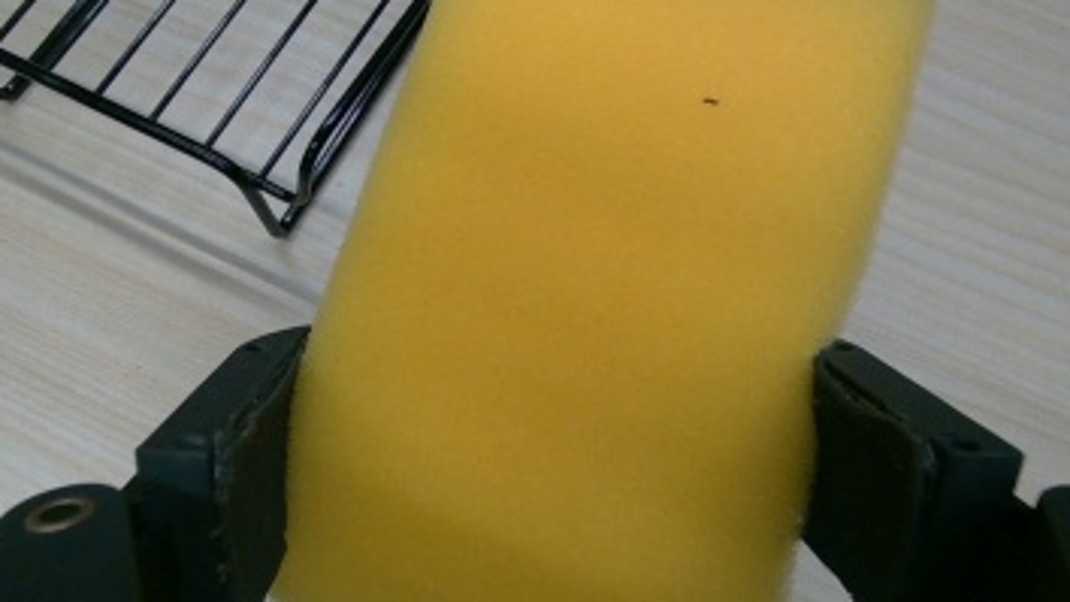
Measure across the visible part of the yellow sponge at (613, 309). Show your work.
Actual size ~ 6.4 cm
Opposite edges: (346, 243), (809, 359)
Size in pixels = sqrt((809 - 346)**2 + (359 - 243)**2) = 477 px
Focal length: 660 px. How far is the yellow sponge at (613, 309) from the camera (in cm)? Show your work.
Distance = focal length * actual size / size in pixels = 660 * 6.4 / 477 = 8.9 cm
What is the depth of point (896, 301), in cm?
20.7
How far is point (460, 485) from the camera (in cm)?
8.4
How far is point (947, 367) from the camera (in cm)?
20.1
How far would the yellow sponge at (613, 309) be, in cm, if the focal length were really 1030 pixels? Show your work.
Distance = focal length * actual size / size in pixels = 1030 * 6.4 / 477 = 13.8 cm
